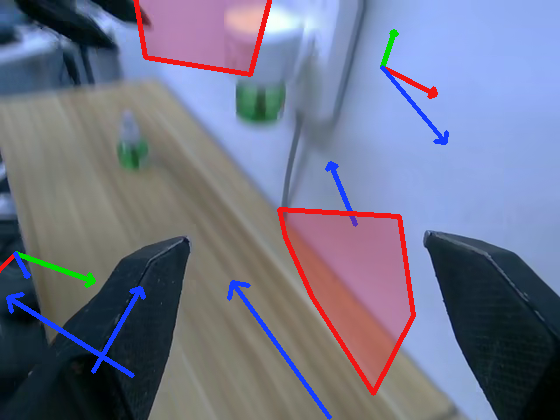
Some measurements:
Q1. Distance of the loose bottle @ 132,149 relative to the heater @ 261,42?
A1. Approximately 32.0 centimeters

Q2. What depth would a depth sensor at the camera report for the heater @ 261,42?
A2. Approximately 25.0 centimeters

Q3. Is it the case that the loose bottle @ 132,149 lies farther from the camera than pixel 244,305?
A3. Yes

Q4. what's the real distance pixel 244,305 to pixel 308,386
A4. Approximately 10.6 centimeters

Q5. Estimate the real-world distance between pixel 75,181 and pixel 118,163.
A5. Approximately 6.6 centimeters

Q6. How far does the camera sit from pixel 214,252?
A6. Approximately 42.6 centimeters

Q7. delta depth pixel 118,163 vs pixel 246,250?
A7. Approximately 8.4 centimeters

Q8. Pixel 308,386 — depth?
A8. Approximately 33.2 centimeters

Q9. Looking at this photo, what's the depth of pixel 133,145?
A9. Approximately 49.4 centimeters

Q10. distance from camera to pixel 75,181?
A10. Approximately 47.8 centimeters

